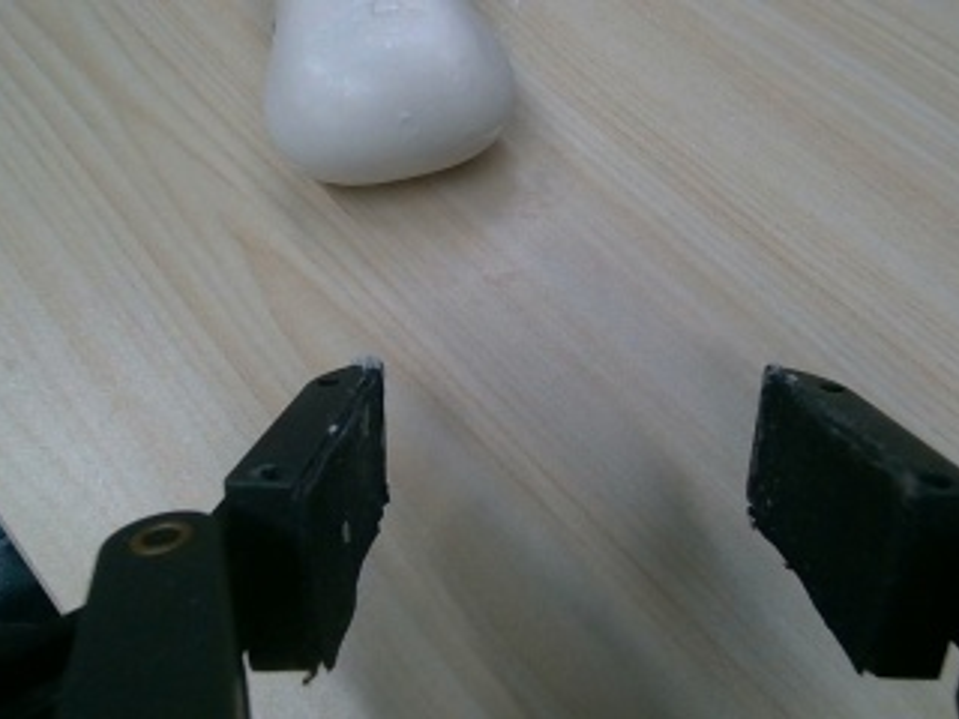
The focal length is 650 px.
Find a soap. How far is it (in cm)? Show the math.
Location: (385, 91)
Edges: (265, 92), (513, 92)
Span in the image = 513 − 265 = 248 px
Real span ≈ 4.9 cm
Distance = focal length × real span ÷ span in the image = 650 × 4.9 ÷ 248 = 12.8 cm
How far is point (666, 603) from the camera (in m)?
0.116
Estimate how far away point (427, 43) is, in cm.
12.3
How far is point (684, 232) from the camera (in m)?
0.143
